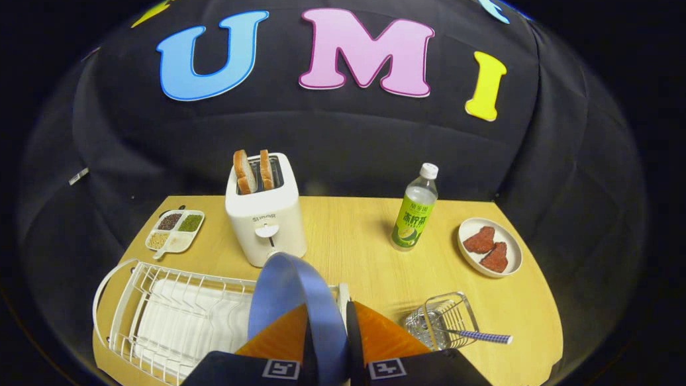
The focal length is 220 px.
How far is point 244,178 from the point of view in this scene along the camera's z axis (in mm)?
334

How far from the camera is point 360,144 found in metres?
0.57

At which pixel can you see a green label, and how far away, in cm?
[414,212], 37.3 cm

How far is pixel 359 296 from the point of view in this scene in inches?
13.22

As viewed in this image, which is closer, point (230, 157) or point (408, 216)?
point (408, 216)

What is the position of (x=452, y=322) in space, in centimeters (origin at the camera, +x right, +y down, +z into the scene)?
(19.9, 25.2, 27.9)

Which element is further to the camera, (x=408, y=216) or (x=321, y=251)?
(x=321, y=251)

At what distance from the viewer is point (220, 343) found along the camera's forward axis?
0.21 m

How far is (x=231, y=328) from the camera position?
245 mm

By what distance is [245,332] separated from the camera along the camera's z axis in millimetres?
246

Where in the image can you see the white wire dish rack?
[171,314]

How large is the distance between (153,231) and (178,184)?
21.5cm

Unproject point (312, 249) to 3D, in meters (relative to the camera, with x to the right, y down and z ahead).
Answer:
(-0.064, 0.132, 0.430)

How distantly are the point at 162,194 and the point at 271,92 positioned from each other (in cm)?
53.0

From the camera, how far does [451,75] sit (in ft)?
1.53

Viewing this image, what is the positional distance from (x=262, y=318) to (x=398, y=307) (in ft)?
0.78

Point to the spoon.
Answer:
(482, 336)

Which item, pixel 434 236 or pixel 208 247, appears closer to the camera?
pixel 208 247

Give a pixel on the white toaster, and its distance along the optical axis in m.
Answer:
[265,218], 0.304 m

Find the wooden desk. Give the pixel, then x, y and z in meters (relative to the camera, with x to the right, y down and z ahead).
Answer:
[363,248], at (0.043, 0.133, 0.440)

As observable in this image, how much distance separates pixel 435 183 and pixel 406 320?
548 millimetres

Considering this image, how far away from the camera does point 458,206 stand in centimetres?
59.6

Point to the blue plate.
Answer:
(297,301)
